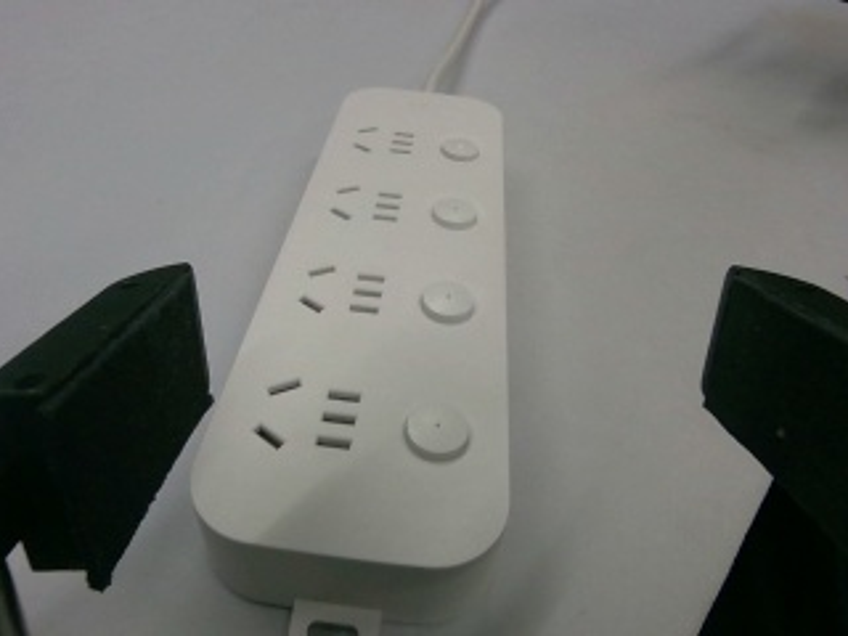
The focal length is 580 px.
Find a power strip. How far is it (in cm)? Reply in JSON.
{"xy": [353, 494], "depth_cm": 12.1}
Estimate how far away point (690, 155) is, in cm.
29.2
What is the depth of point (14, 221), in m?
0.23
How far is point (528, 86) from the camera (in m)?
0.34
